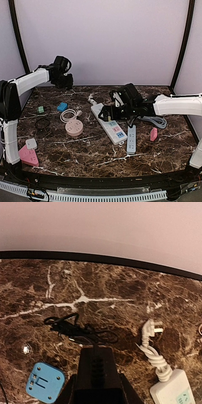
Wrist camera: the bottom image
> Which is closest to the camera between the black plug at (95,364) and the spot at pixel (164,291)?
the black plug at (95,364)
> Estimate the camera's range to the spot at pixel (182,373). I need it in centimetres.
about 23.1cm
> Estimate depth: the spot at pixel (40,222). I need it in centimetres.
about 21.7cm
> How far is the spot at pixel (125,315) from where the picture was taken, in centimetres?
about 27.9cm
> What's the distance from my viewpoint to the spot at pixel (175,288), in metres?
about 0.327m
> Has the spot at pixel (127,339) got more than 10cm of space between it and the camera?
yep
